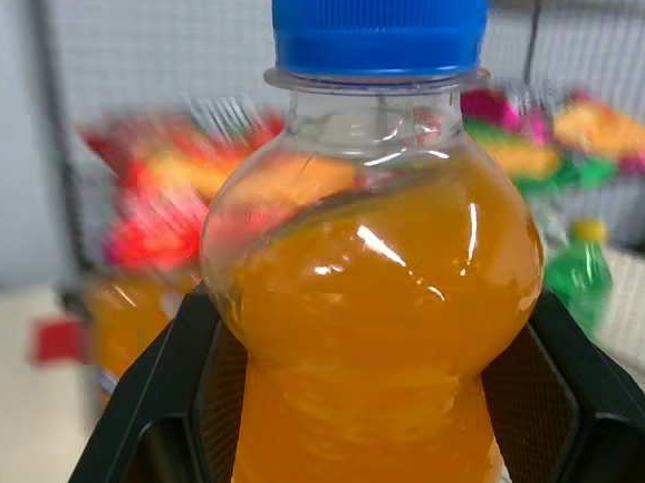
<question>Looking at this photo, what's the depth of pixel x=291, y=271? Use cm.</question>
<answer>The depth is 6 cm.</answer>
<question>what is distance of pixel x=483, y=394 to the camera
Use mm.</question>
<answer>It's about 81 mm away.</answer>
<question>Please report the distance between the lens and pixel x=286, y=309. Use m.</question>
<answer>Close to 0.06 m.</answer>
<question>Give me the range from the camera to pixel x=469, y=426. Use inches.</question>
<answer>Roughly 3 in from the viewpoint.</answer>
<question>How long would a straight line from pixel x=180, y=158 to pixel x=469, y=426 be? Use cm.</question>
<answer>Estimated: 18 cm.</answer>
